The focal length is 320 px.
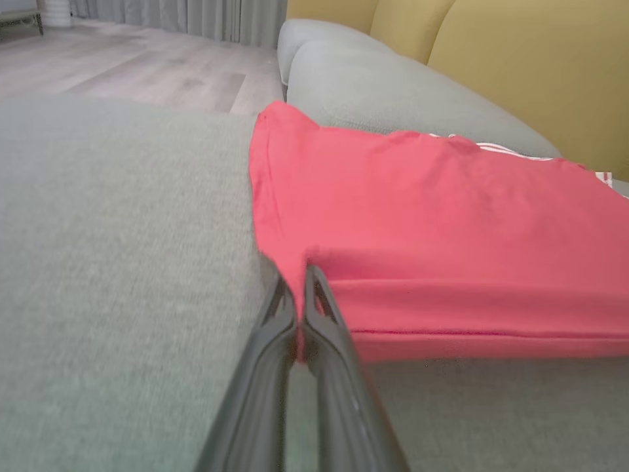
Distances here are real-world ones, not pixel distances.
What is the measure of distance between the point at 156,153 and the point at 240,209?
103 millimetres

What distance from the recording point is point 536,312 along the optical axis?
0.167 metres

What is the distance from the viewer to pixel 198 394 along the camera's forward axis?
12.3 centimetres

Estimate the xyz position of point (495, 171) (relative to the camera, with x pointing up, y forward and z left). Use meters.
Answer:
(0.068, 0.350, -0.192)

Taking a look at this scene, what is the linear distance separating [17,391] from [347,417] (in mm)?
132

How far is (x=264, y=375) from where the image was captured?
0.215 ft

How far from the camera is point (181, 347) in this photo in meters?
0.135

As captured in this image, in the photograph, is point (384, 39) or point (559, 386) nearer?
point (559, 386)

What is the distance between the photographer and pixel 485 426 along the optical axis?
13.7cm

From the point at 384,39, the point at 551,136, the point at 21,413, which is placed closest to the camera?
the point at 21,413

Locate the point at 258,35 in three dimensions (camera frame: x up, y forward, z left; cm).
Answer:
(196.9, 317.4, 54.9)

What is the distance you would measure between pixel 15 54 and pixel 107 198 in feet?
7.764

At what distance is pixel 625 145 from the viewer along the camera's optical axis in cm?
65.4

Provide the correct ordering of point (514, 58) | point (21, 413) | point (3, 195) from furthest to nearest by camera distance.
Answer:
point (514, 58) → point (3, 195) → point (21, 413)

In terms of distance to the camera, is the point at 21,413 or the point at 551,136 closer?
the point at 21,413

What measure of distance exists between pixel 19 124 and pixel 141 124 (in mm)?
105

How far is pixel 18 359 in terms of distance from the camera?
0.117 meters

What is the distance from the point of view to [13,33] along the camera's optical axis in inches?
80.06

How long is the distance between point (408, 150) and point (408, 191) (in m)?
0.092

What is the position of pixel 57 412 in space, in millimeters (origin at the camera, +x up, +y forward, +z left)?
(-65, 108, 95)

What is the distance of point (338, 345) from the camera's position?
74 mm

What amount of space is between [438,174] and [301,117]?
0.503 feet

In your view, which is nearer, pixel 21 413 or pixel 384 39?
pixel 21 413
